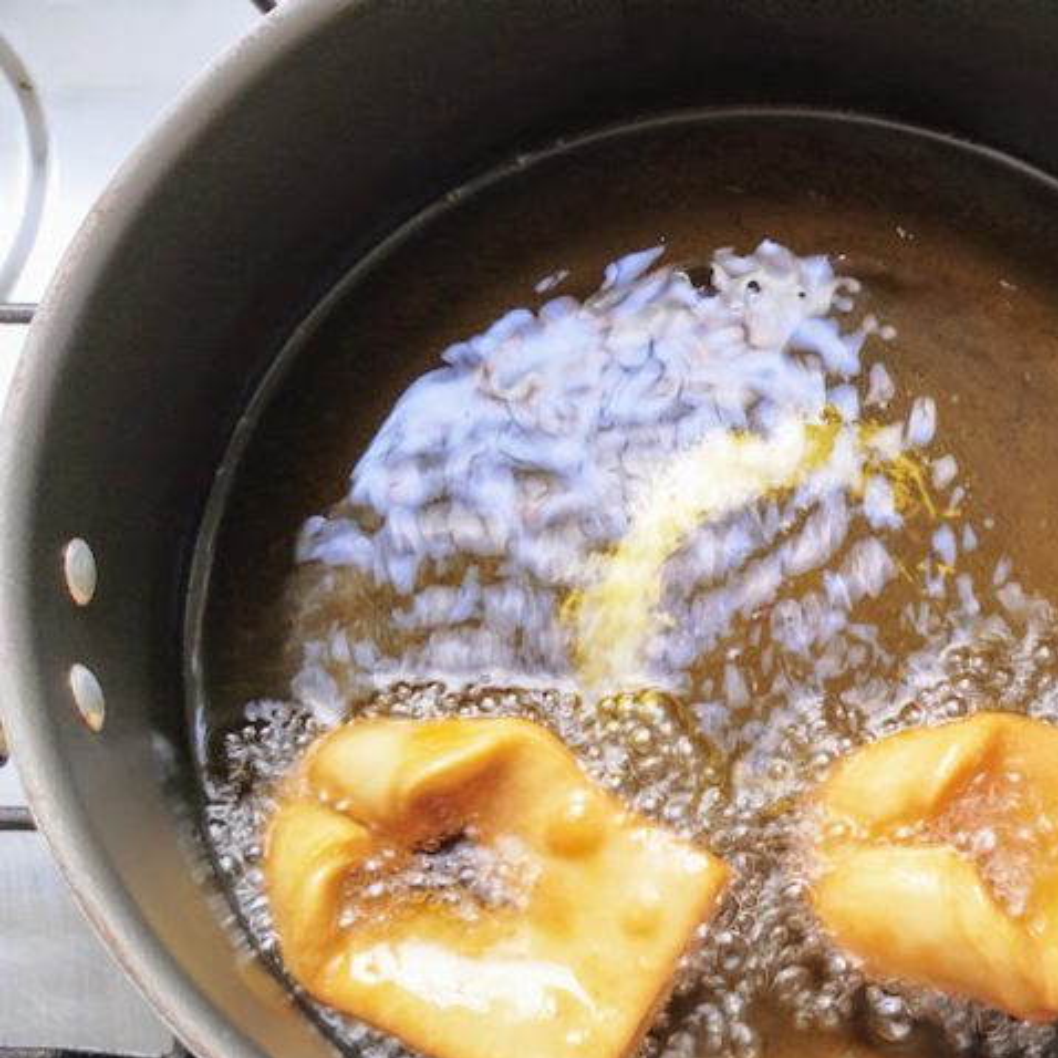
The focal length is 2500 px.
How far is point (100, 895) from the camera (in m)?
0.427
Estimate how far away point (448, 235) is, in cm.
53.6
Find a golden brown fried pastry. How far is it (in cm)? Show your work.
Position in the image: (499, 950)
Edge pixels: (286, 791), (658, 1003)
Apparent size = sqrt((658 - 286)**2 + (1003 - 791)**2) = 428 px
True size ~ 8.0 cm
Distance = focal length * true size / apparent size = 2500 * 8.0 / 428 = 46.7 cm
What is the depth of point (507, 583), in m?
0.505
